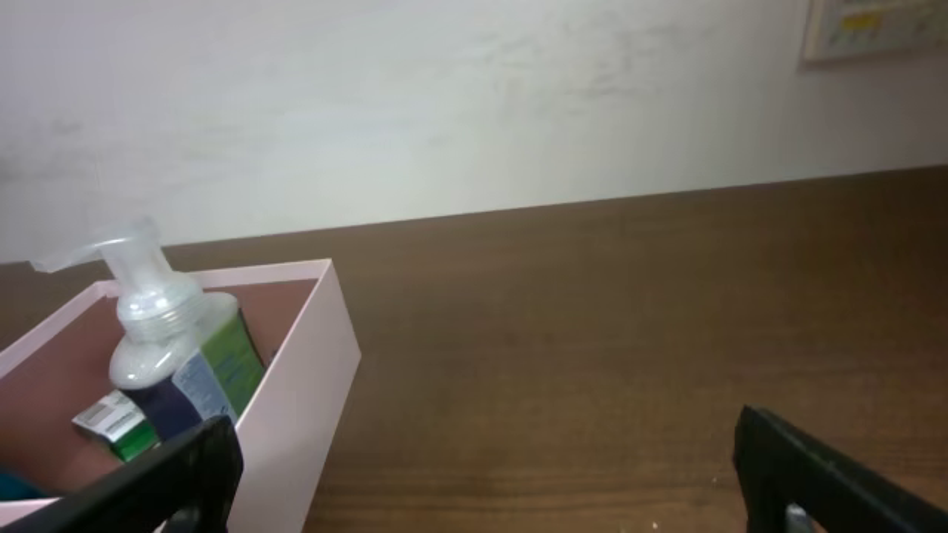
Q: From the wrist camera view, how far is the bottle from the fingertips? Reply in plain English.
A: 0.224 metres, roughly.
